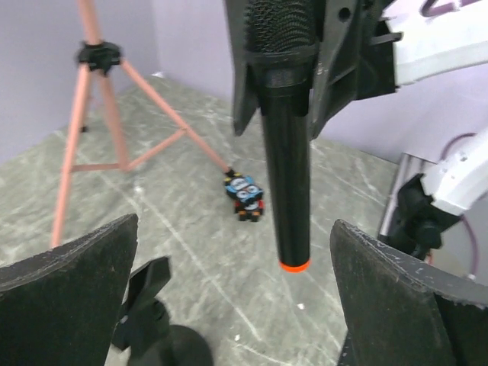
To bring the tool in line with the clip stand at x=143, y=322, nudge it left.
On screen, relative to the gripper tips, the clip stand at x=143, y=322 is lower.
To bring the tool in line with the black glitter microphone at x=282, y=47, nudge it right.
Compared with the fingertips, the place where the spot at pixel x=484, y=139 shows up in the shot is higher.
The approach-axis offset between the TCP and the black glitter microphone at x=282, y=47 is 105 millimetres.
